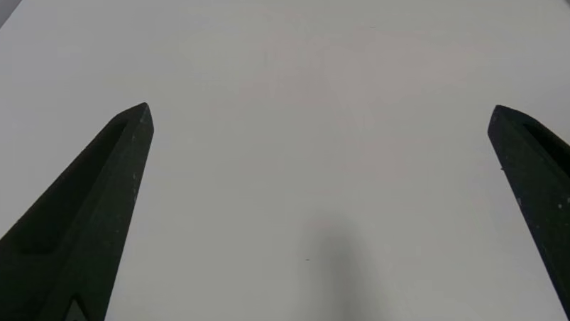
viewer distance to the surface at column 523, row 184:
10.6 cm.
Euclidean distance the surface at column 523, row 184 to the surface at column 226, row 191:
14.7 cm.
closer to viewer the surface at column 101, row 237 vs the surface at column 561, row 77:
The surface at column 101, row 237.
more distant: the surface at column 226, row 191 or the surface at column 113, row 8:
The surface at column 113, row 8.
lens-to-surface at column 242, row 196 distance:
22.4 cm.
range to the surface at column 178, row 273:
20.0 cm.
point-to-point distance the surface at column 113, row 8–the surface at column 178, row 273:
24.7 cm.
